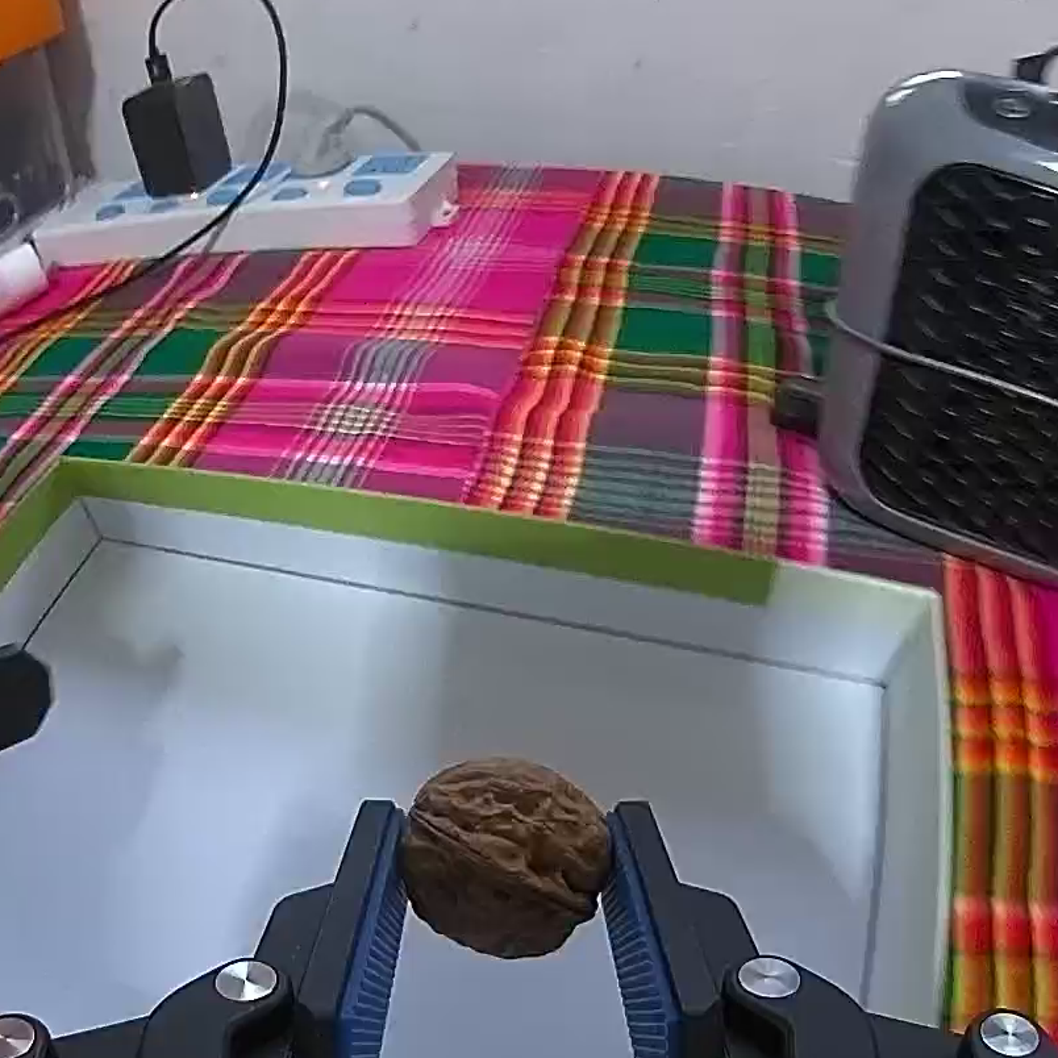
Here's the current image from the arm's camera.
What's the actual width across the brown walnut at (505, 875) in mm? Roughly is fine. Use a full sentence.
The brown walnut at (505, 875) is roughly 28 millimeters across.

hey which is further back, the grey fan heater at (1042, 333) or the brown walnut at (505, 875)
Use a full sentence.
Looking at the grey fan heater at (1042, 333) and the brown walnut at (505, 875), the one further back is the grey fan heater.

